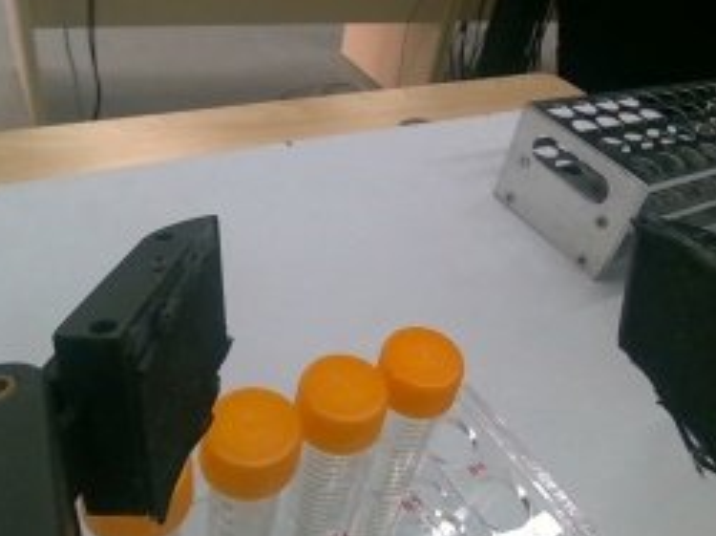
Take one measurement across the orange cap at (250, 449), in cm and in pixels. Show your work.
True span ≈ 2.2 cm
Edges: (232, 498), (272, 393)
Span in the image = sqrt((272 - 232)^2 + (498 - 393)^2) = 112 px
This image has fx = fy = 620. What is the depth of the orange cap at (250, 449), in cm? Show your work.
Depth = focal length * true span / span in the image = 620 * 2.2 / 112 = 12.2 cm
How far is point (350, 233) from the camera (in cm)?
39.0
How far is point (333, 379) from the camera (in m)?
0.141
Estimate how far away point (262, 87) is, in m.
2.082
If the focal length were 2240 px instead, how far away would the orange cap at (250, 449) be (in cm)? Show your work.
Depth = focal length * true span / span in the image = 2240 * 2.2 / 112 = 44.0 cm
